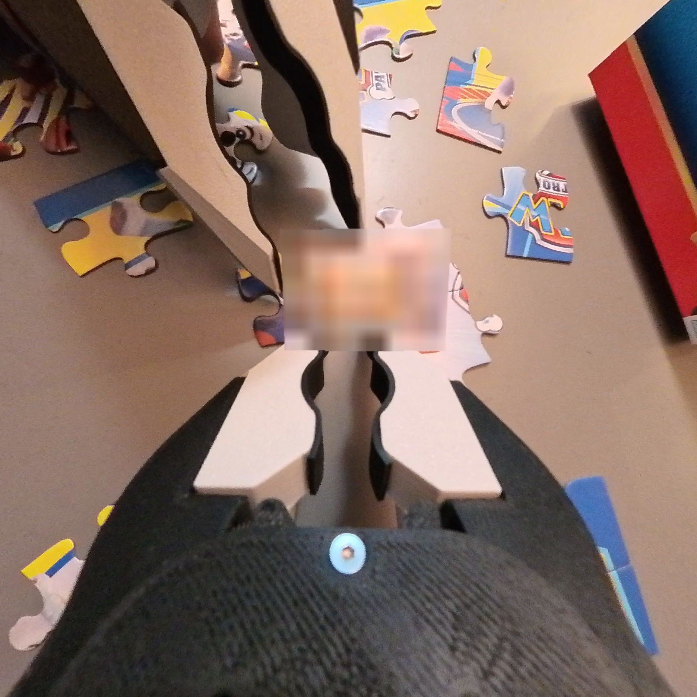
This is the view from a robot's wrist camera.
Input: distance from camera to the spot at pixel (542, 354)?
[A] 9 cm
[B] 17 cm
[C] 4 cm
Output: B
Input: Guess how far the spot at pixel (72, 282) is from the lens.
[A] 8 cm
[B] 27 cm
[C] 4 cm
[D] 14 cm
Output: D
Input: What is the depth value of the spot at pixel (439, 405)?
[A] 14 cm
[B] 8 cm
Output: B
